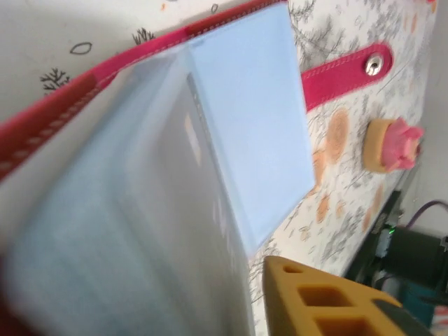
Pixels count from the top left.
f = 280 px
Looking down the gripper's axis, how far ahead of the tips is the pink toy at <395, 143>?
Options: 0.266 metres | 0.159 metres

0.159 metres

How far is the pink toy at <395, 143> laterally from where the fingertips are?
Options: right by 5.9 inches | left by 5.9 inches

right by 5.9 inches

